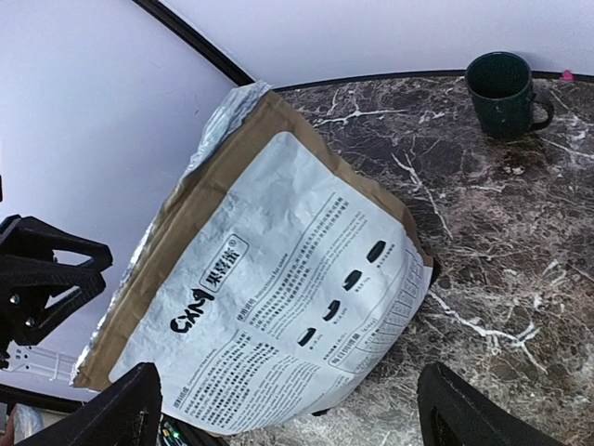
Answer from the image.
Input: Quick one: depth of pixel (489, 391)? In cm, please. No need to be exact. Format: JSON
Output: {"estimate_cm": 26}
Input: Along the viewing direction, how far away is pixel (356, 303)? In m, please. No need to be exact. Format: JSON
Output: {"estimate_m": 0.23}
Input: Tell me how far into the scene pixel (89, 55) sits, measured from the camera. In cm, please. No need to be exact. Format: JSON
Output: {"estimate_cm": 54}
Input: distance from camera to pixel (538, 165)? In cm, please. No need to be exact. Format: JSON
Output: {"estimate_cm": 31}
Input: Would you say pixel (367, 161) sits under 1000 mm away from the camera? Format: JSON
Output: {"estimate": true}
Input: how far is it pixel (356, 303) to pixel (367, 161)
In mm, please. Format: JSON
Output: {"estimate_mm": 316}
